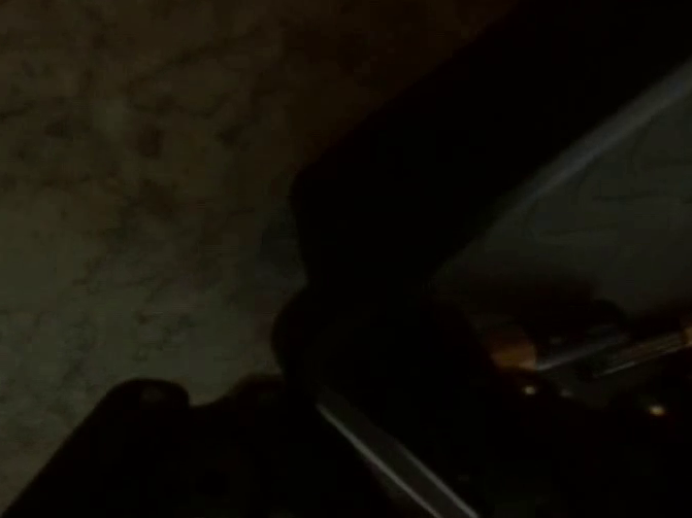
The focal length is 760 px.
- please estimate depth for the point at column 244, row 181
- approximately 15 cm
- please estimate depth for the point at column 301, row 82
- approximately 14 cm
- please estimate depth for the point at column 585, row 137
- approximately 11 cm
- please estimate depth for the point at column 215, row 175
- approximately 14 cm
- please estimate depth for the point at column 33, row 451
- approximately 17 cm
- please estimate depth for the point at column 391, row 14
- approximately 13 cm
